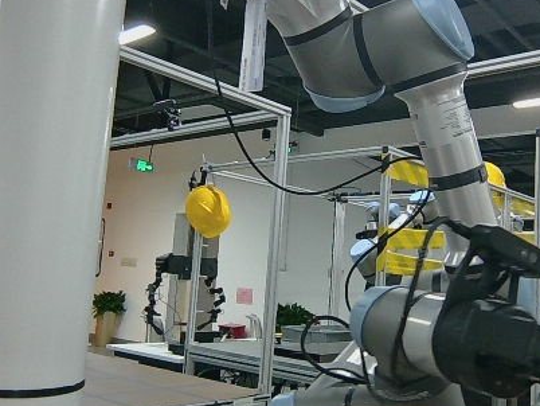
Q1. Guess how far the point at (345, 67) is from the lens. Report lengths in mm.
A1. 900

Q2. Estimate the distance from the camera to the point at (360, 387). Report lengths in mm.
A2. 725

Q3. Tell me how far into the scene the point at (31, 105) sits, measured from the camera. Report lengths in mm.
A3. 594

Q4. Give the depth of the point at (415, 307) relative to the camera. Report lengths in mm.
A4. 663

